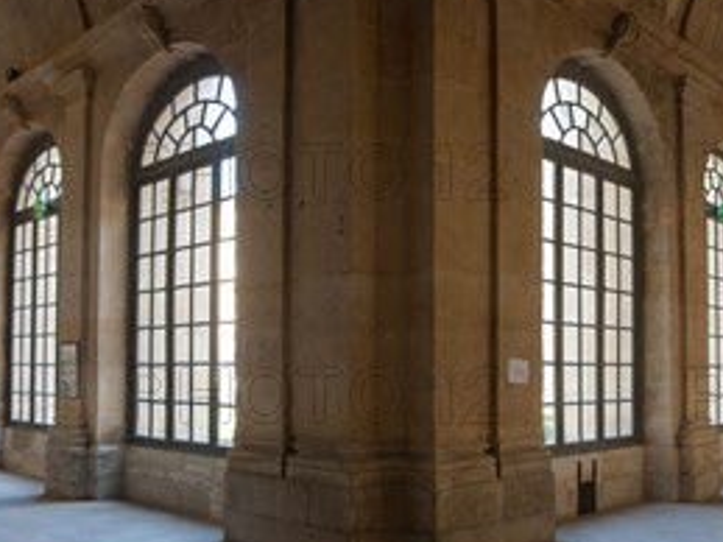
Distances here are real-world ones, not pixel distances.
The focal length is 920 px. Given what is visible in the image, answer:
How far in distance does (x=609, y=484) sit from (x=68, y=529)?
6150 millimetres

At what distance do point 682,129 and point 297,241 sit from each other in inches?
253

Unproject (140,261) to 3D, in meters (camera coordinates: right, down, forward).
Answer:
(-2.85, -0.13, 12.14)

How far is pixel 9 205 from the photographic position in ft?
50.7

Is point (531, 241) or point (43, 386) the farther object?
point (43, 386)

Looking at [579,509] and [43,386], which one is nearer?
[579,509]

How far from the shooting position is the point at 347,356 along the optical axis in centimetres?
813

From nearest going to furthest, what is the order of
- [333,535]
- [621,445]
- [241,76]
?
1. [333,535]
2. [241,76]
3. [621,445]

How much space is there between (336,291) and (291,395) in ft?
3.61

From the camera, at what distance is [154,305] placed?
38.7ft

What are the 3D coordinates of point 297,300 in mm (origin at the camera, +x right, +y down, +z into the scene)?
(-591, 273, 8675)

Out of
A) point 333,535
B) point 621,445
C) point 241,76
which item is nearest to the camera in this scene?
point 333,535

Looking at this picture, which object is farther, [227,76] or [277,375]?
[227,76]

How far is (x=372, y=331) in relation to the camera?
8303mm

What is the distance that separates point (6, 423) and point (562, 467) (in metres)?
9.32

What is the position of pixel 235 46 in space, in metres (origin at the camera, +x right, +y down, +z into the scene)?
(-1.33, -2.41, 9.93)

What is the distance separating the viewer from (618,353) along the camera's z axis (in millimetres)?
11684

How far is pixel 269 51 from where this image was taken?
915 centimetres

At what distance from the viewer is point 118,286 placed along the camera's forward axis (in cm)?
1210

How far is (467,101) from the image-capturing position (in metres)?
8.71

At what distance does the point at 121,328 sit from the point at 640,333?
22.2 feet

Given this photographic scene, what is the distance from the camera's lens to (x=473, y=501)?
8.16m

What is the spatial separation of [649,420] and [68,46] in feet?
30.6
